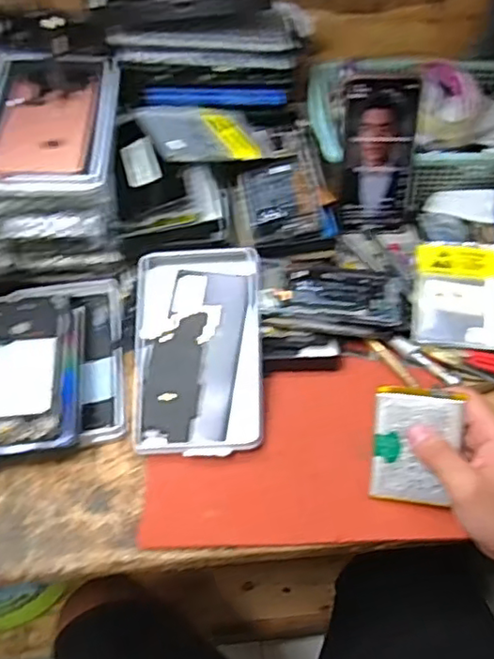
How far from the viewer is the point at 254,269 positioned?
551 mm

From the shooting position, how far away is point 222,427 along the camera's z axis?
0.497 m

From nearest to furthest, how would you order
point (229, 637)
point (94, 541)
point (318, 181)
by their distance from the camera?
point (94, 541)
point (318, 181)
point (229, 637)

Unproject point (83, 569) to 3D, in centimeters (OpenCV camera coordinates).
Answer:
(-11.9, 18.0, 43.8)

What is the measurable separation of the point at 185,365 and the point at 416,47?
487mm

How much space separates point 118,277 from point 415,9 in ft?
1.453

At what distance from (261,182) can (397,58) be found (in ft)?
0.864

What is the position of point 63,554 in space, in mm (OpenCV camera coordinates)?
(-135, 172, 447)

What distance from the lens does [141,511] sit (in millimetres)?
468

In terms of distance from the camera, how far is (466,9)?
714 mm

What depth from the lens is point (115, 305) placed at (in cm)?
60.3

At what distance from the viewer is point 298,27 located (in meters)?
0.719

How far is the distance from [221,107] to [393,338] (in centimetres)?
32.2

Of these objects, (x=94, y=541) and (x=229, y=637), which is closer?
(x=94, y=541)

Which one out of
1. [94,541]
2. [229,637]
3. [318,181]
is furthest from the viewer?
[229,637]

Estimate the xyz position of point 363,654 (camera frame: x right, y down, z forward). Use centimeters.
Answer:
(12.0, 33.8, 57.1)

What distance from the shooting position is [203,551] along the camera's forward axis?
444 mm

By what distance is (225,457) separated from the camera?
1.592ft

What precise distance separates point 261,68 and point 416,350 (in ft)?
1.101

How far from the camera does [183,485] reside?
47.4 cm

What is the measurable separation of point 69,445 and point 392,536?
0.261 m
